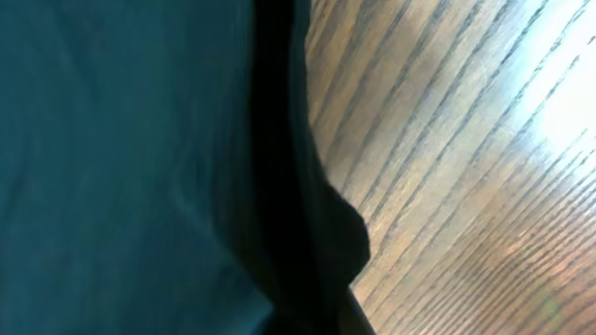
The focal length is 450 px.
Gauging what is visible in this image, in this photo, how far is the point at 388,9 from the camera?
0.510 ft

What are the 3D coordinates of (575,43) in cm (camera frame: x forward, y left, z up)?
(14.8, -9.6, 4.2)

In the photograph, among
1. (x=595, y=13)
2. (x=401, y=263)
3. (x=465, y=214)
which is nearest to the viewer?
(x=595, y=13)

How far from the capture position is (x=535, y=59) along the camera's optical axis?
0.15 m

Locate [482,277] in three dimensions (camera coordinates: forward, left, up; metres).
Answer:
(0.218, -0.089, -0.053)

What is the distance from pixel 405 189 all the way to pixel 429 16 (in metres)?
0.08

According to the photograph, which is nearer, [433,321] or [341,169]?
[341,169]

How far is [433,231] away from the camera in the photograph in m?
0.21

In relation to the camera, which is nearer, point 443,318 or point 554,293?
point 554,293

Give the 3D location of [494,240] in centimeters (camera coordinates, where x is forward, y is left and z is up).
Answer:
(20.4, -9.0, -3.3)

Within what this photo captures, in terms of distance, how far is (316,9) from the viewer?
0.16 meters

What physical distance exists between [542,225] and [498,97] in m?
0.07

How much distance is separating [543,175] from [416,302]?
0.10 metres

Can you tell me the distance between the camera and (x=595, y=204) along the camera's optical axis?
183mm

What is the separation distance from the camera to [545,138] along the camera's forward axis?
0.17 meters

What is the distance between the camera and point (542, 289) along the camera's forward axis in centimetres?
21.5

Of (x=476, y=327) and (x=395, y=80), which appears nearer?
(x=395, y=80)

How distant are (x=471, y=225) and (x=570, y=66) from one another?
8.1cm

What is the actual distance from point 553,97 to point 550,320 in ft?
0.41

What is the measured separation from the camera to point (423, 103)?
0.17 metres

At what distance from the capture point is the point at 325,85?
178 mm

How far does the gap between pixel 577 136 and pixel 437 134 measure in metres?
0.05

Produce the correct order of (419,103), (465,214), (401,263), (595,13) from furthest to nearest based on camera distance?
(401,263), (465,214), (419,103), (595,13)
